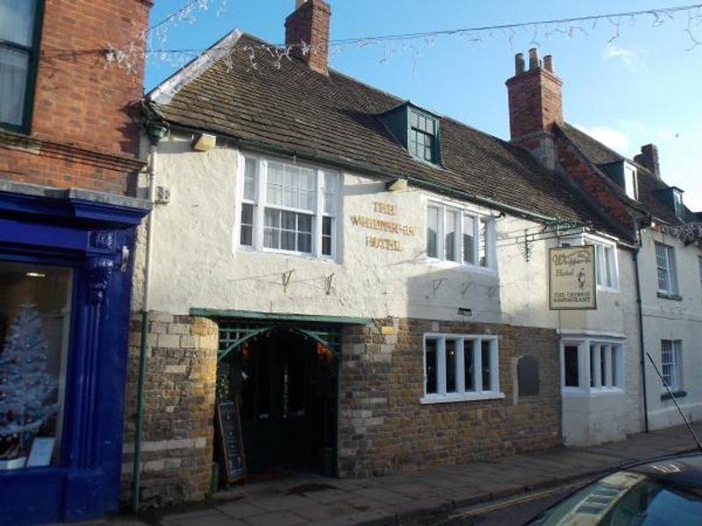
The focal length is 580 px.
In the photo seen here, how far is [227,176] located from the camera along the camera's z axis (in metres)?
8.83

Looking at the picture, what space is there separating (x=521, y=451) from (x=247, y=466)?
6110mm

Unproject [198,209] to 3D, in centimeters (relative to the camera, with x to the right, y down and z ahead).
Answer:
(-222, -78, 843)

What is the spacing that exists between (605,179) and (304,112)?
11006 millimetres

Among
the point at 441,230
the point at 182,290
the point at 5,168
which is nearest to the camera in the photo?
the point at 5,168

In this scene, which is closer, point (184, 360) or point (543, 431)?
point (184, 360)

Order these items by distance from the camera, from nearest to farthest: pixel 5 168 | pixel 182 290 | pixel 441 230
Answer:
1. pixel 5 168
2. pixel 182 290
3. pixel 441 230

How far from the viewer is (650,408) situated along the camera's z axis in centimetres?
1689

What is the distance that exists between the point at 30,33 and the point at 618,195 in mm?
15937

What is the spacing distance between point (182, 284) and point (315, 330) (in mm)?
2549

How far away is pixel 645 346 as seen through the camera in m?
17.2

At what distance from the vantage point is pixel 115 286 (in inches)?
295

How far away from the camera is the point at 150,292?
25.6 ft

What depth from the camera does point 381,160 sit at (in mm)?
11281

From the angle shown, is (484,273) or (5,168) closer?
(5,168)

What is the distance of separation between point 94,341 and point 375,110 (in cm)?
949

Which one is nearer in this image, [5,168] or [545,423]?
[5,168]

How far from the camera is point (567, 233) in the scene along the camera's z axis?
578 inches

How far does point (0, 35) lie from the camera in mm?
7250

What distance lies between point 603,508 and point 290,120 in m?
8.78

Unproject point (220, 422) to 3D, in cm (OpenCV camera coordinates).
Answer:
(-201, 247, 890)

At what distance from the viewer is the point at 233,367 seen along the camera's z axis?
9969mm

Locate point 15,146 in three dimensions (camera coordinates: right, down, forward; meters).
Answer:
(-4.03, -1.40, 6.93)
